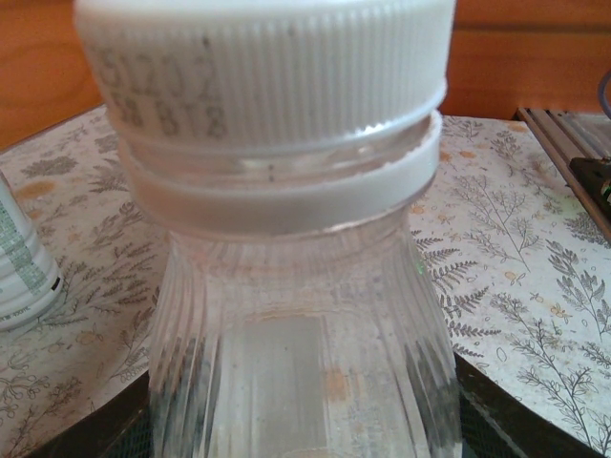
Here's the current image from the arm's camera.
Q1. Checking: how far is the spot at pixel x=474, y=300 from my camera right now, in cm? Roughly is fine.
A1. The camera is 28 centimetres from the spot at pixel x=474, y=300.

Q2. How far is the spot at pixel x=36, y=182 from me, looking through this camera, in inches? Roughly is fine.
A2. I'd estimate 17 inches.

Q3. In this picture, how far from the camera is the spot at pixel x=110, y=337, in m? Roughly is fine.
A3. Roughly 0.25 metres.

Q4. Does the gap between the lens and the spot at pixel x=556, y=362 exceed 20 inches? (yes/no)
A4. No

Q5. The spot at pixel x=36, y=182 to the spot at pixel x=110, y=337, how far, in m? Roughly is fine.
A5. Close to 0.28 metres.

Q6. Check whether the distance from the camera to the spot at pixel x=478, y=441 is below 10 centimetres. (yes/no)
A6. Yes

